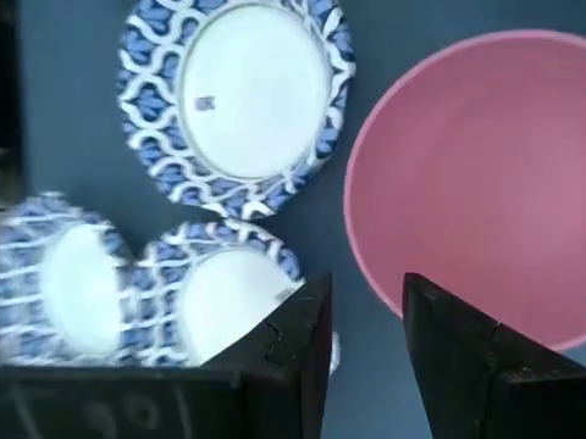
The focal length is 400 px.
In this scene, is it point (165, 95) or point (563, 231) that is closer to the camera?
point (563, 231)

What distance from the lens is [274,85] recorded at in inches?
11.99

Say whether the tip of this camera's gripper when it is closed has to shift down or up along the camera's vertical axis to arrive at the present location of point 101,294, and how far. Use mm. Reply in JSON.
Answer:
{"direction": "down", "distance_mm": 51}

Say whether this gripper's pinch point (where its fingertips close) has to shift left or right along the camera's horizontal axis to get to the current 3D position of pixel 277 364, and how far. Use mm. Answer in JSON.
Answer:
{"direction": "left", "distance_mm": 23}

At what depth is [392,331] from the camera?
0.904ft

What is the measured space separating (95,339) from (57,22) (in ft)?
0.982

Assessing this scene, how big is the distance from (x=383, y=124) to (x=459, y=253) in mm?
99

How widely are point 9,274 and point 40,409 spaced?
419 mm

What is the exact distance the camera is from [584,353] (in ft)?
0.733

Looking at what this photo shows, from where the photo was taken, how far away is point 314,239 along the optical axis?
0.988 feet

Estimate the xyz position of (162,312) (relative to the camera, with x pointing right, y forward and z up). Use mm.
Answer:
(-111, 352, -81)

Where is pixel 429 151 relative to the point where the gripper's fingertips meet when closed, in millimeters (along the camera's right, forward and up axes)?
(64, 130, 61)

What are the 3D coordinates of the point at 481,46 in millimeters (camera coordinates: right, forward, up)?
(87, 175, 80)

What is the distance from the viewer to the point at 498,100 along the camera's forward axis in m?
0.213

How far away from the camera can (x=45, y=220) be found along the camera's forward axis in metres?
0.374

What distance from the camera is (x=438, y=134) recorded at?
0.765 ft

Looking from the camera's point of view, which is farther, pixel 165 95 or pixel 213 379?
pixel 165 95

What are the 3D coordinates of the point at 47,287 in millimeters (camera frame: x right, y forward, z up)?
(-226, 385, -63)

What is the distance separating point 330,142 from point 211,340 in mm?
204

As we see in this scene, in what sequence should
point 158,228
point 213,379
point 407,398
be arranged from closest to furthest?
point 213,379, point 407,398, point 158,228

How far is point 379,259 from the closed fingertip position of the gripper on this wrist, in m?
0.116

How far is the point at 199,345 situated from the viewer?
352mm

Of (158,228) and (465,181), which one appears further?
(158,228)

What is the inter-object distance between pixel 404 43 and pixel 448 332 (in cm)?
24.1

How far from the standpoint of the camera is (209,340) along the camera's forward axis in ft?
1.142

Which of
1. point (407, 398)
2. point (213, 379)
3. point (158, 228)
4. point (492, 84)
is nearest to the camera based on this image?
point (213, 379)

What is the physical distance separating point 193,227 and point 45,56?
245mm
